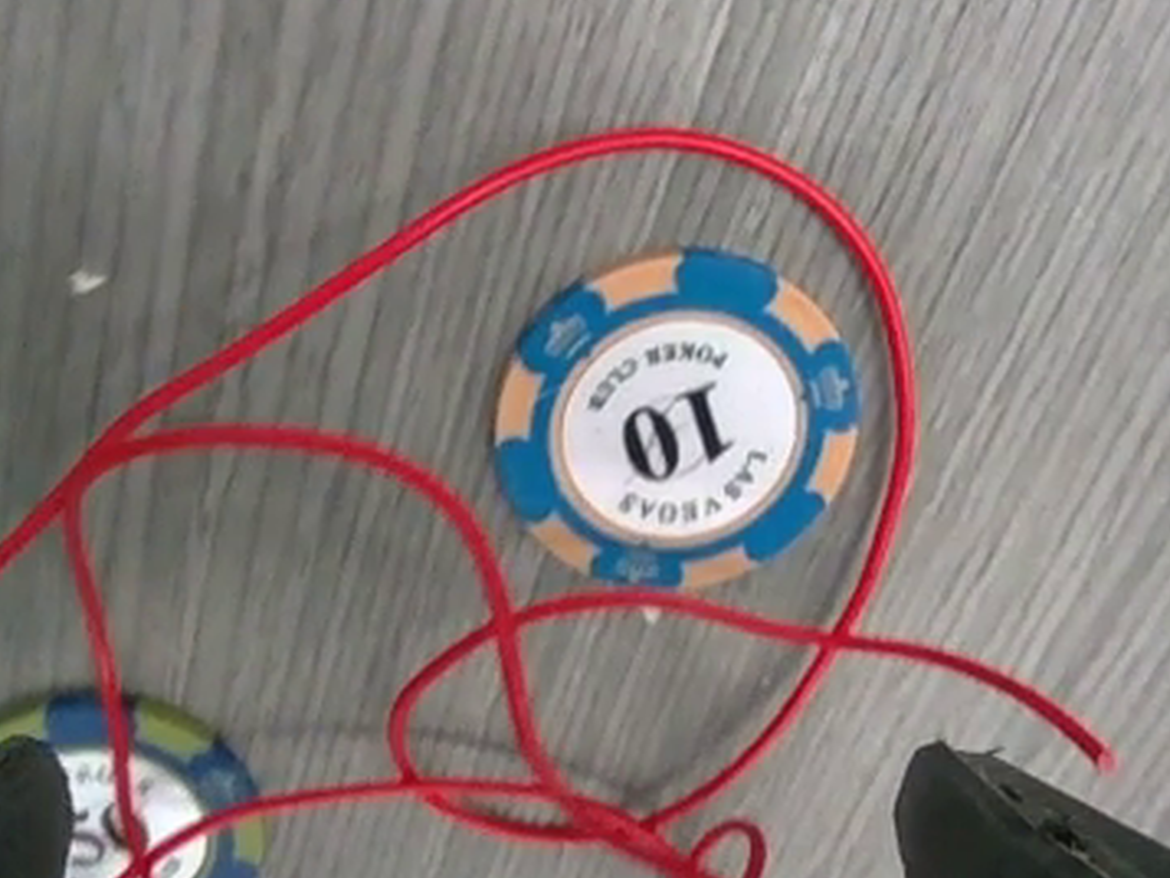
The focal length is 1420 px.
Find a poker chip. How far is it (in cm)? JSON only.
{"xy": [683, 394], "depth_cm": 15.3}
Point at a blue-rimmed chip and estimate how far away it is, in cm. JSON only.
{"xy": [191, 781], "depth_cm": 17.6}
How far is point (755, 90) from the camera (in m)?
0.139
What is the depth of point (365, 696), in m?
0.174
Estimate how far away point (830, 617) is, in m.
0.172
